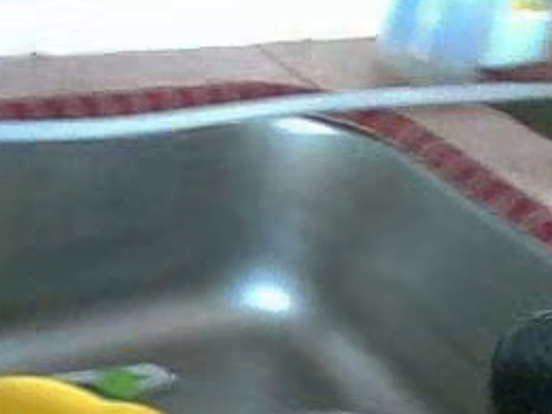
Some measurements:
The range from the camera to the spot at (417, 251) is 47.8cm.
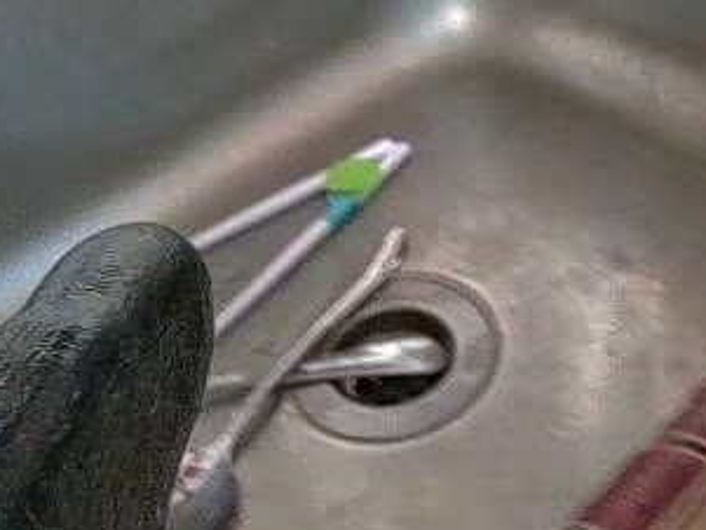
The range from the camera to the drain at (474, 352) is 35.9cm.
